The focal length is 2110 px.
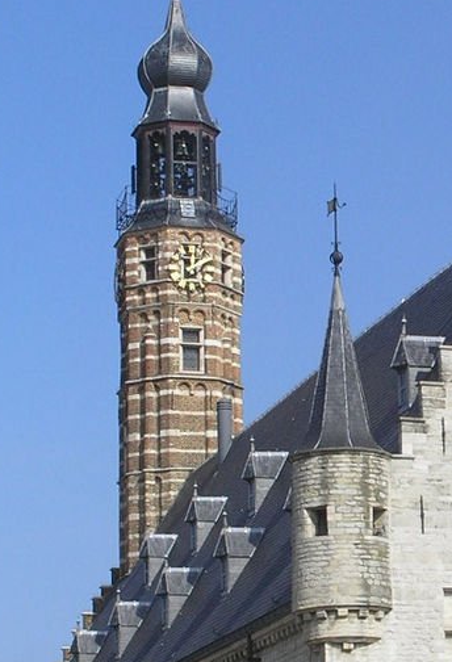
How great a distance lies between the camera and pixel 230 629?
42.2 meters

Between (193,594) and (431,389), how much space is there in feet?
45.4

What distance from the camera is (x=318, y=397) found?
126 feet

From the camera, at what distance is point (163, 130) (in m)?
68.3

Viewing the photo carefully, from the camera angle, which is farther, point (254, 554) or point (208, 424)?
point (208, 424)

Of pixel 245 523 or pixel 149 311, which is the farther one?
pixel 149 311

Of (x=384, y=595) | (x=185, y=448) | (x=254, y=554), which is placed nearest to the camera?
(x=384, y=595)

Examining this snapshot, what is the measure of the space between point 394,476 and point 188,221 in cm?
3075

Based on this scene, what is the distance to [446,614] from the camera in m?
37.1

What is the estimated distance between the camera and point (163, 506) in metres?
65.5

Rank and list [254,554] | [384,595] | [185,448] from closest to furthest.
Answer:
1. [384,595]
2. [254,554]
3. [185,448]

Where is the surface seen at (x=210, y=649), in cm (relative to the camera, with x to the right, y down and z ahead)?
(-31, 647, 4304)

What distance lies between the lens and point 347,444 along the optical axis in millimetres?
37143

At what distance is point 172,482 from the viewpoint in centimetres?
6530

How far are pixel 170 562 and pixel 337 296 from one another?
18.8m

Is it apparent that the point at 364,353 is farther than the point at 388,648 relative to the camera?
Yes

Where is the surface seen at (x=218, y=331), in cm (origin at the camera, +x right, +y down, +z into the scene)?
(-23, 2, 6682)

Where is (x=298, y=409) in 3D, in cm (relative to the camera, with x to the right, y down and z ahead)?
(179, 192, 5205)

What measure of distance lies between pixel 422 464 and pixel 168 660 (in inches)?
446

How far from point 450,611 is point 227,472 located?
68.8 ft

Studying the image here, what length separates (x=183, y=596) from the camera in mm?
50442

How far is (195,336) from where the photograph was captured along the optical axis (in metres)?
66.8

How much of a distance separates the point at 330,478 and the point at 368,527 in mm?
1110
